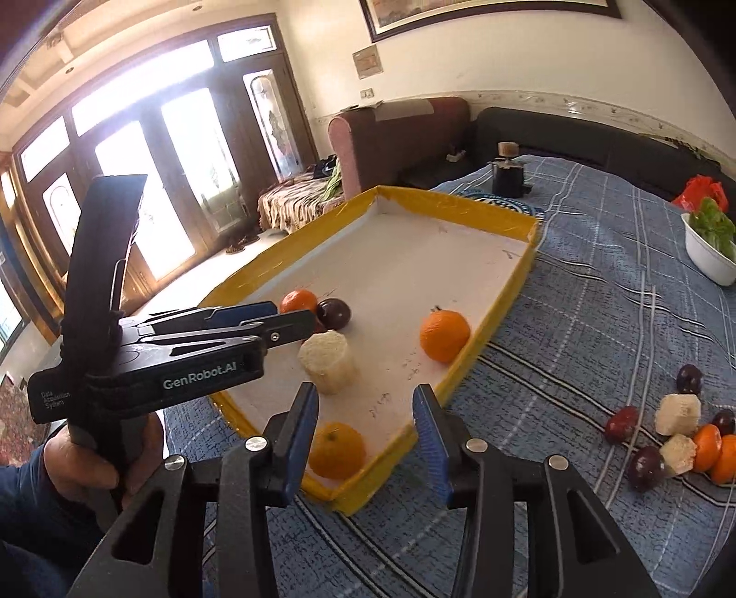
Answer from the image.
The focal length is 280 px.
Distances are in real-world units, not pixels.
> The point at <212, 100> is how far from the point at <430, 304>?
3.22 m
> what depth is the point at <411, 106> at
1.17 m
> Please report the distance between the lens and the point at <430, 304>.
0.24 m
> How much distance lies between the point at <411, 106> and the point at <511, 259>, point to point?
1.39 m
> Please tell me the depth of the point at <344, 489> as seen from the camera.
0.11 m
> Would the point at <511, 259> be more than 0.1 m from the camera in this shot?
Yes
